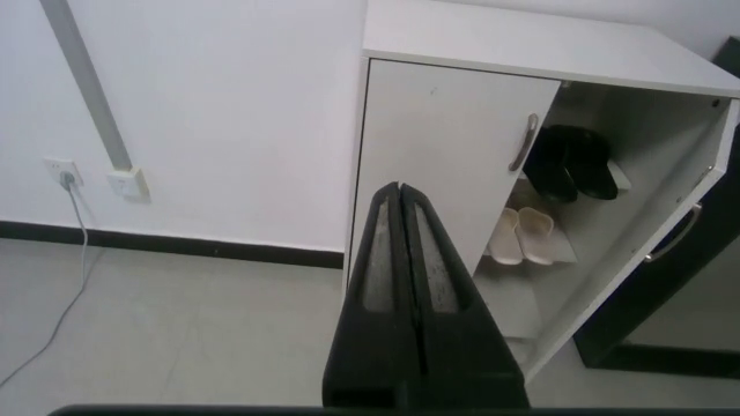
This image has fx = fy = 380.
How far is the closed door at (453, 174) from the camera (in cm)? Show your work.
Real size ≈ 25.0 cm
Edges: (359, 163), (515, 182)
Size in the image = √((515 − 359)² + (182 − 163)²) = 157 px
Depth = focal length × real size ÷ size in the image = 380 × 25.0 ÷ 157 = 60.5 cm
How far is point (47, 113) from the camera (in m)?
0.885
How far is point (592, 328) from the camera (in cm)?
100.9
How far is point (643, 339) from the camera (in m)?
0.998
